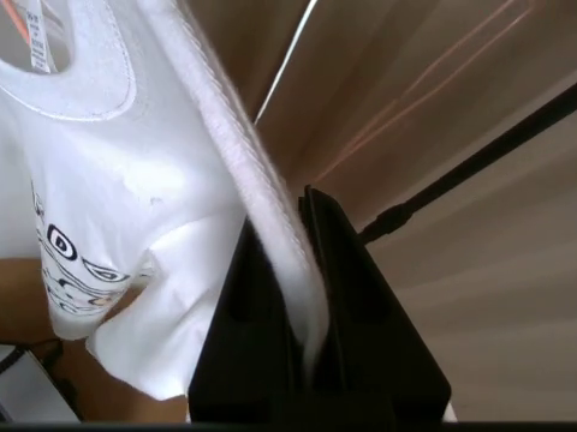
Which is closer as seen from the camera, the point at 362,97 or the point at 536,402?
the point at 362,97

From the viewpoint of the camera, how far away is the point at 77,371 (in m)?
1.037

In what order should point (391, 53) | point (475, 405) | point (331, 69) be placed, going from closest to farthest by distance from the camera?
point (391, 53) → point (331, 69) → point (475, 405)

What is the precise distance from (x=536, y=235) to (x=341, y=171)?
1.459 feet

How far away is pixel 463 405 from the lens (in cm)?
125.6

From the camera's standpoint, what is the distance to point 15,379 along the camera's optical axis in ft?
2.570

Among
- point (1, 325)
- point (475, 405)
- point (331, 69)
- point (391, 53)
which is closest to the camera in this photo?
point (391, 53)

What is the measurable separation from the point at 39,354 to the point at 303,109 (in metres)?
0.841

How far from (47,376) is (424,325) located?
3.207 feet

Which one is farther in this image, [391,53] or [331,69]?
[331,69]

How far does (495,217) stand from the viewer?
30.37 inches

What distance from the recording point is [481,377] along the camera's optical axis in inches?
43.27

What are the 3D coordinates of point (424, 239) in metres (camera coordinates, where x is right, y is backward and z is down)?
(0.326, -0.949, 0.056)

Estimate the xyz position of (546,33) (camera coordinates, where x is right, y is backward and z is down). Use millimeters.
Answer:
(346, -539, -247)

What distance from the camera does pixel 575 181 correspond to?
0.634 metres

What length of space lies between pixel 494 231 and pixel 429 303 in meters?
0.348

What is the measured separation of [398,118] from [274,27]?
337 mm

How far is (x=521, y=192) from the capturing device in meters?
0.709

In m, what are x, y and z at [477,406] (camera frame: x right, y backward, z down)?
(0.577, -1.209, 0.582)

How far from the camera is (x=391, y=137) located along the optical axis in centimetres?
83.9

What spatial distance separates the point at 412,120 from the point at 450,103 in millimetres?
89

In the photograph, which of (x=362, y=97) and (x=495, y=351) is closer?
(x=362, y=97)

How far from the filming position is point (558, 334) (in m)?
0.822
